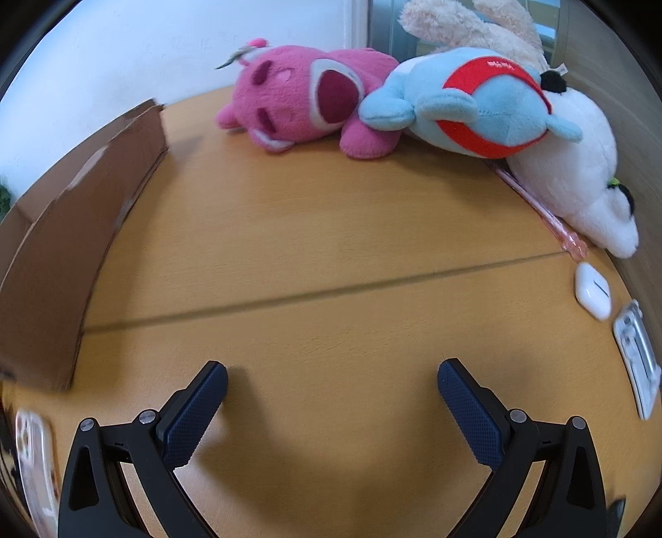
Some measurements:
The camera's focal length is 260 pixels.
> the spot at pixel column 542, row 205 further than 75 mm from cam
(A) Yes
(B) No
(A) Yes
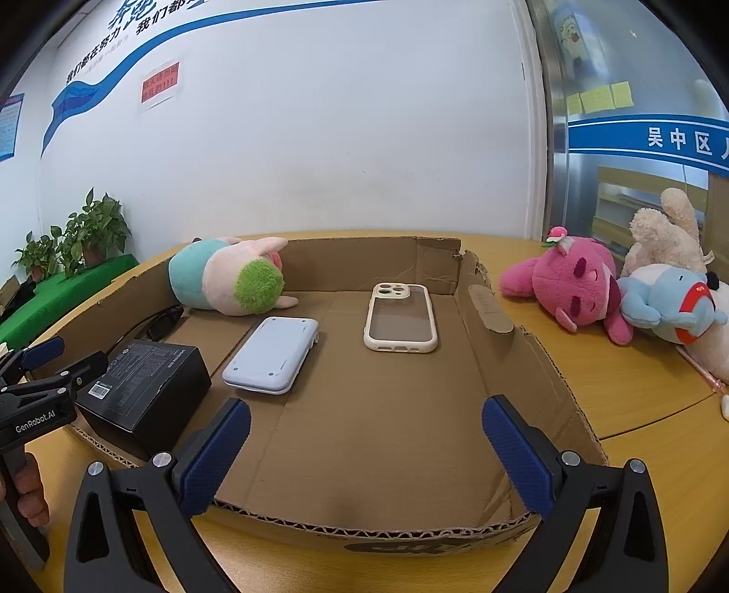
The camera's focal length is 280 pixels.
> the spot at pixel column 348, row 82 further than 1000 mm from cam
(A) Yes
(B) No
(B) No
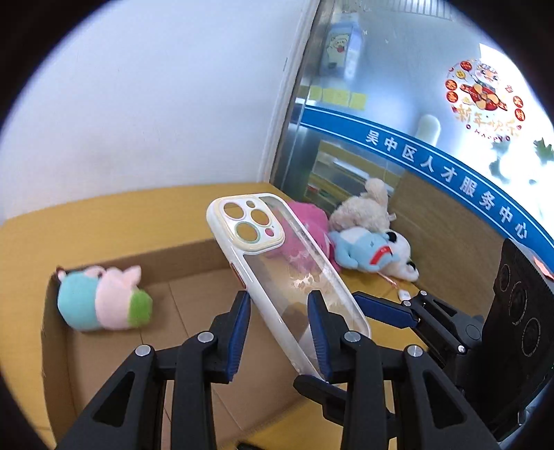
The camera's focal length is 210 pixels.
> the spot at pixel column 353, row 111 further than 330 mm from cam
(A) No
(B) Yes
(B) Yes
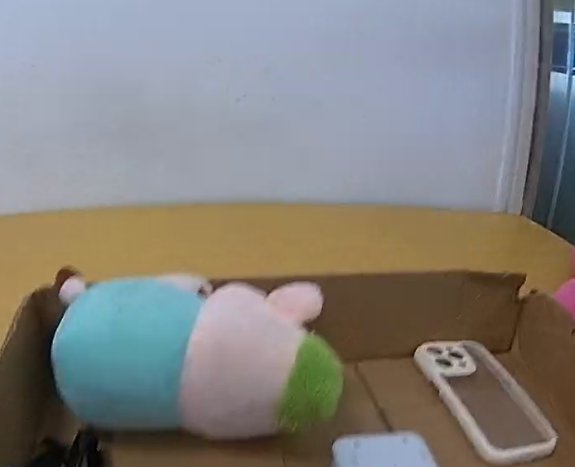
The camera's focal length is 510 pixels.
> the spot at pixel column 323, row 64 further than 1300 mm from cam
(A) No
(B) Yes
(A) No
